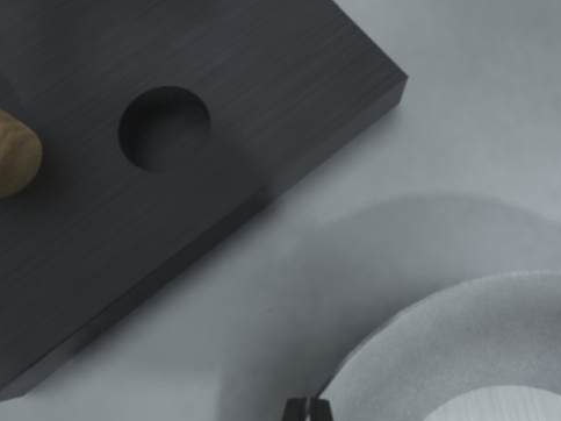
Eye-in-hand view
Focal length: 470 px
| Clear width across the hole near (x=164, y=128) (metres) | 0.034 |
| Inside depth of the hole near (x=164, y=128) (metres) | 0.014 |
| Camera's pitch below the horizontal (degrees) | 76 |
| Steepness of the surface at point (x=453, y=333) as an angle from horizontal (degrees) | 43 |
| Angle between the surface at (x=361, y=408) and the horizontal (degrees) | 42 |
